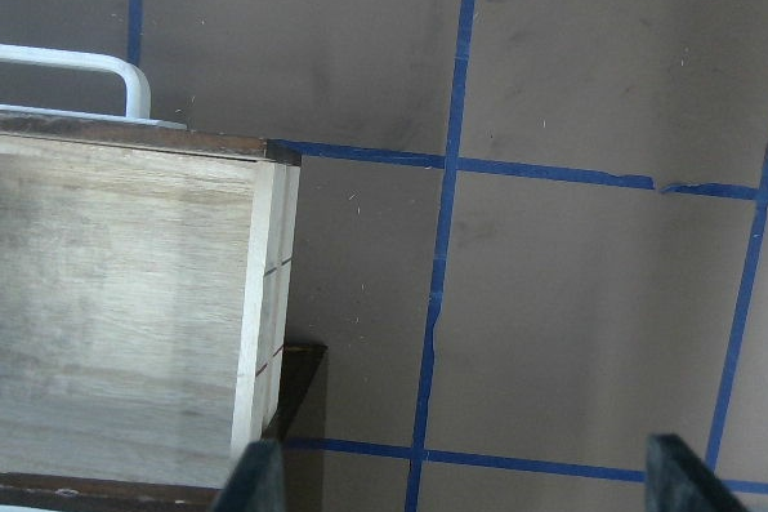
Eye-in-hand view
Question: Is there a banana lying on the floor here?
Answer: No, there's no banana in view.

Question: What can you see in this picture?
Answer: A pale wooden drawer-like box with dark edges and a white handle sits over a grey-brown surface marked with a grid of blue tape, with two dark gripper fingers at the bottom edge.

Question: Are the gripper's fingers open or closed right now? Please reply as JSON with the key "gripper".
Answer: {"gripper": "open"}

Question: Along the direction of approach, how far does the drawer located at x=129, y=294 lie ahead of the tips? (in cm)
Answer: 18.5 cm

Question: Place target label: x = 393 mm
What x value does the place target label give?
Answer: 393 mm

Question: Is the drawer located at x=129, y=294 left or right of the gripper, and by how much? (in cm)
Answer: Left by 17.9 cm

